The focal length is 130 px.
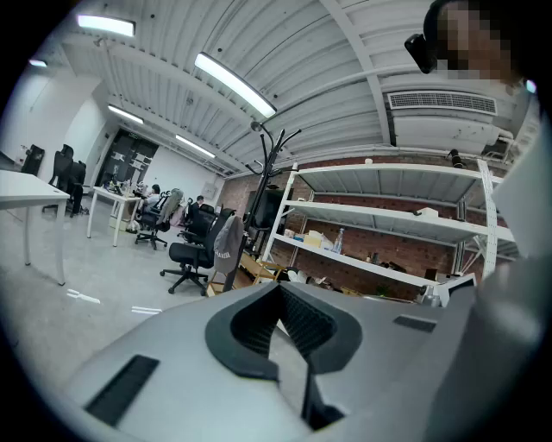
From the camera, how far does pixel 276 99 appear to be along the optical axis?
4.932ft

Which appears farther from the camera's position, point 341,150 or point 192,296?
point 341,150

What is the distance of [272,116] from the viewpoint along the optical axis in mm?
1880

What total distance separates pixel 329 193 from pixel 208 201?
441.3 cm

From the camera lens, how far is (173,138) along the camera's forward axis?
2.864m

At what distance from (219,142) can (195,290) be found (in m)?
3.514

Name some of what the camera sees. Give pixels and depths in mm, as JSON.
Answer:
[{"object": "stand", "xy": [262, 185], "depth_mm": 762}]

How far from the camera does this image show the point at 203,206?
2704 mm

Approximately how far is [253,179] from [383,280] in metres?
3.541

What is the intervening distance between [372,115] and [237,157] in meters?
3.604

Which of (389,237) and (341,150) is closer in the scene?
(389,237)

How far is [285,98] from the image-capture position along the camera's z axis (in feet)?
4.740

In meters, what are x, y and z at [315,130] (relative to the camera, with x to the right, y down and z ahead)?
(0.656, -1.503, 1.916)

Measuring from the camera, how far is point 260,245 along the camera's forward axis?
2.131 meters

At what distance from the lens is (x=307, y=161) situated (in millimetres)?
2302

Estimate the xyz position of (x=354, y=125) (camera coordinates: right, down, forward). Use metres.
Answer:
(1.146, -1.387, 1.513)

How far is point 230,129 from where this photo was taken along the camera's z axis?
2.492 metres

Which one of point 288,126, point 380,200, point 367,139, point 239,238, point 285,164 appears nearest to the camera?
point 239,238
